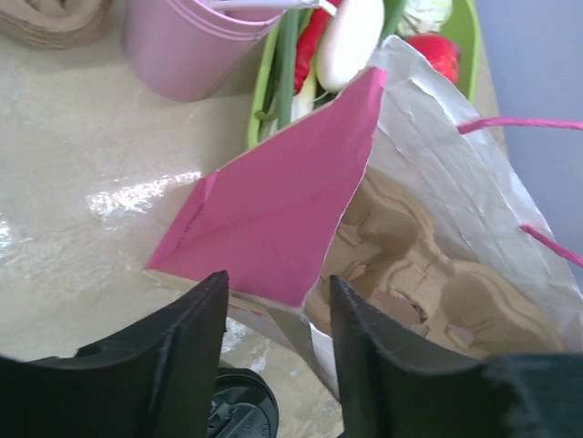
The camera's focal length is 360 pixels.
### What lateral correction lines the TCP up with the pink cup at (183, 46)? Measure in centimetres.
left: 7.4

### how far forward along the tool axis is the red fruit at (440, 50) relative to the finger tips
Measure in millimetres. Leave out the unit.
309

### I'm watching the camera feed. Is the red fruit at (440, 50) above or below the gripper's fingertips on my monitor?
above

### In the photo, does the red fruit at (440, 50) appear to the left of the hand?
no

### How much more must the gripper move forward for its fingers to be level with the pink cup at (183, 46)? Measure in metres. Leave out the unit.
0.187

